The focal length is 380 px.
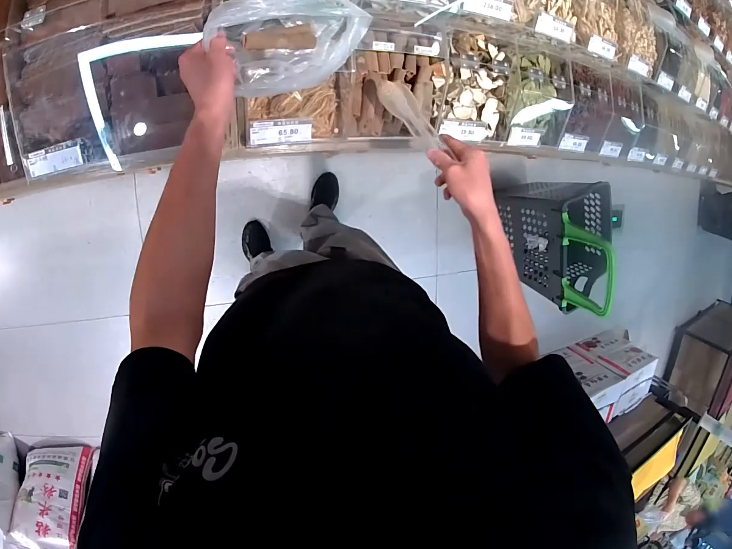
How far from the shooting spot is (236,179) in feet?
4.10

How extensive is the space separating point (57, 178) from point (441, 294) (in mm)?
1626

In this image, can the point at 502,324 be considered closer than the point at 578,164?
Yes

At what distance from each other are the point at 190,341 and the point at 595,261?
157.7 cm

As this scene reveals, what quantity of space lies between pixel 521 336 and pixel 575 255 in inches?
47.72

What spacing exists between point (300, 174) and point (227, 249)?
0.39 metres

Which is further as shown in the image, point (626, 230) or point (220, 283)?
point (626, 230)

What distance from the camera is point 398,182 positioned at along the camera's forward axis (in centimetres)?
142.1

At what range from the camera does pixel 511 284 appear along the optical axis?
1.479ft

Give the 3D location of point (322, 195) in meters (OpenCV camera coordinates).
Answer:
(-0.160, -0.297, 1.380)

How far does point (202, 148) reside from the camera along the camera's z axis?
0.36 metres

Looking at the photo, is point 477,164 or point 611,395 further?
point 611,395

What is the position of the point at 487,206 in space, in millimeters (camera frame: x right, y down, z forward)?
(153, -85, 451)

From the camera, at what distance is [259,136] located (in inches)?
21.62

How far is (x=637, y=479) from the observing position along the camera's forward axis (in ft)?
5.08

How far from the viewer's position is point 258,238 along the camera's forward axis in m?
1.30

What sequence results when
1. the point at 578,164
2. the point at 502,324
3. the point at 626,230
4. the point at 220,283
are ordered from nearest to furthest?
the point at 502,324
the point at 220,283
the point at 578,164
the point at 626,230

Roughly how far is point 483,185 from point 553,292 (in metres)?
0.90

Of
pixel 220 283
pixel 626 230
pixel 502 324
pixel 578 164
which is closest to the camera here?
pixel 502 324

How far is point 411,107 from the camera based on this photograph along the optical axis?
53.1cm

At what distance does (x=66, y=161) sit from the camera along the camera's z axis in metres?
0.40

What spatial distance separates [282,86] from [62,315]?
1335mm

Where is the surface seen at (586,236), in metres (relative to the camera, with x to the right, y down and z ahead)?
(0.643, -0.108, 0.956)
